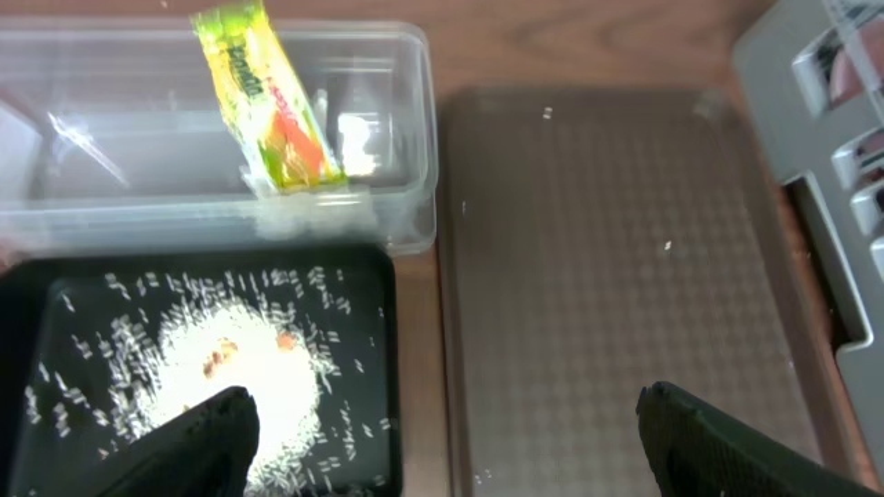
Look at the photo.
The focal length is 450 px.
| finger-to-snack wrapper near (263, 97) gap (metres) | 0.275 |
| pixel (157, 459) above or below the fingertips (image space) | below |
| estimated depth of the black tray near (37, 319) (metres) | 0.324 |
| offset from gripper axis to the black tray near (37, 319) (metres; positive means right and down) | -0.297, 0.117 |
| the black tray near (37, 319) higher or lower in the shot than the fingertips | higher |
